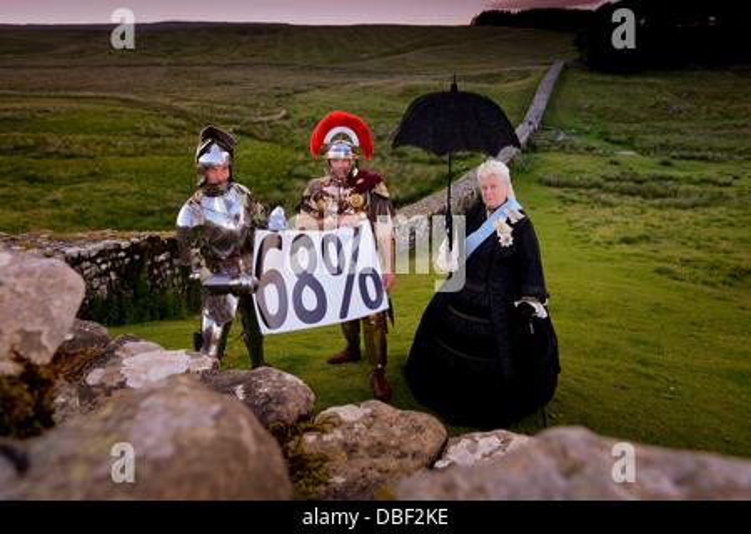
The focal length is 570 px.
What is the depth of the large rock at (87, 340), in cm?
385.9
